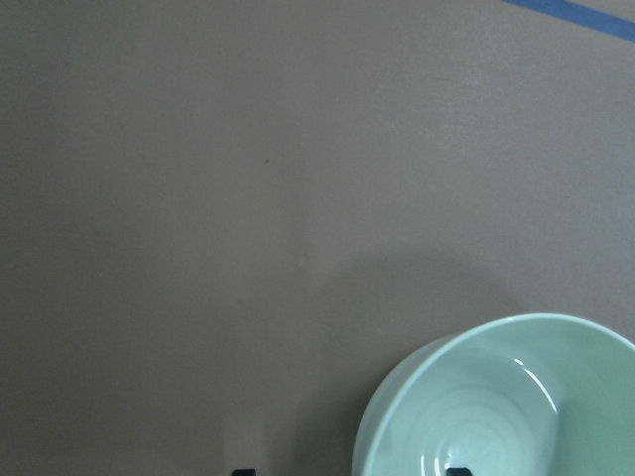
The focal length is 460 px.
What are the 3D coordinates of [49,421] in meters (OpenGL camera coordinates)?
(-0.091, -0.061, -0.155)

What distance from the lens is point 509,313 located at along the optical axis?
0.191 m

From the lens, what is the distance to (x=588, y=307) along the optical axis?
198mm

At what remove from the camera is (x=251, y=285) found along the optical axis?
172 millimetres

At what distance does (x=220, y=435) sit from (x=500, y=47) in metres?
0.196

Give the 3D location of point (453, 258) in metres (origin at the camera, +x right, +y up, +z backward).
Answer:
(0.055, -0.007, -0.188)

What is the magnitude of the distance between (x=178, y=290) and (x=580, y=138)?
0.600 feet

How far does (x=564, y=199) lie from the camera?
0.200 meters

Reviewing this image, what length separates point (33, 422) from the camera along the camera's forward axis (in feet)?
0.505

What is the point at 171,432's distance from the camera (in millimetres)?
162

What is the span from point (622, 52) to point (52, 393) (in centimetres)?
27.7

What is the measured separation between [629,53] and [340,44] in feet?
0.456

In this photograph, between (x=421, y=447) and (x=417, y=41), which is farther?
(x=417, y=41)

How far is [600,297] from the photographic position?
0.199 meters

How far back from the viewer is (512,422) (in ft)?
0.589

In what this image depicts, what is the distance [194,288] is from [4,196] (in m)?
0.072

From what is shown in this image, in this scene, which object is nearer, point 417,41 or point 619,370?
point 619,370

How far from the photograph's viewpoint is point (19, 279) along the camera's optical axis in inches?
6.20

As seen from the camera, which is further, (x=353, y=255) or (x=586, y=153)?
(x=586, y=153)

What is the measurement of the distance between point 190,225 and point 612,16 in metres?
0.215

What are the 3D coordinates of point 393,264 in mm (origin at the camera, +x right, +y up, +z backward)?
(30, -9, -183)
